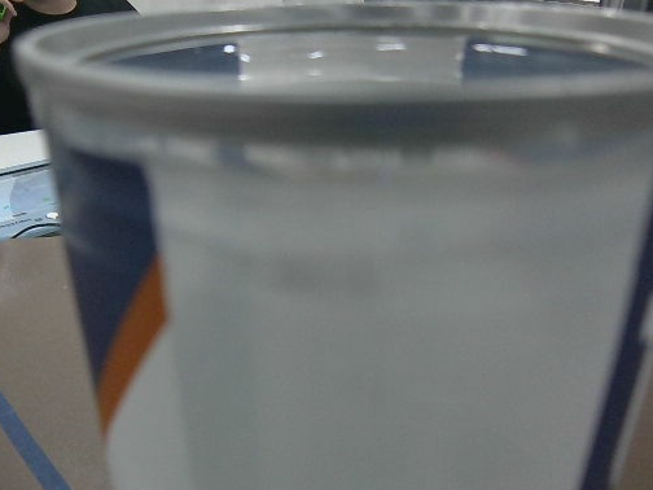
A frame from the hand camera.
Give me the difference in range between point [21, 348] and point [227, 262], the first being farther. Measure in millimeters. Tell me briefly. Just about 230 mm.
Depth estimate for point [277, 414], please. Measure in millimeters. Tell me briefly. About 159 mm.
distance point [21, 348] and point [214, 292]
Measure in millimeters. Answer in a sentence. That's roughly 291 mm.
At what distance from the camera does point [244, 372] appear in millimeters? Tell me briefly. Estimated at 158 mm.
